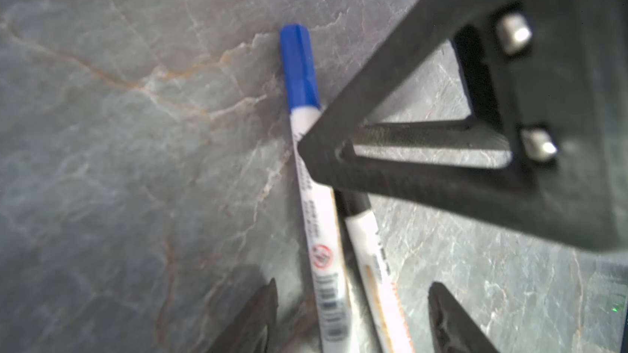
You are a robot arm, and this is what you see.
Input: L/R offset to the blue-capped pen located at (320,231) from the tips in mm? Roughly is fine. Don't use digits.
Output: left by nine millimetres
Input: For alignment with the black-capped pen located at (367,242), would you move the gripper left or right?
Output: right
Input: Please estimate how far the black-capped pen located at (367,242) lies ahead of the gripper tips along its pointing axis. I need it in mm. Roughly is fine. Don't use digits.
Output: twenty-one millimetres
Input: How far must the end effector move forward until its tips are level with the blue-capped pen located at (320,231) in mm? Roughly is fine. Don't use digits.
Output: seventeen millimetres
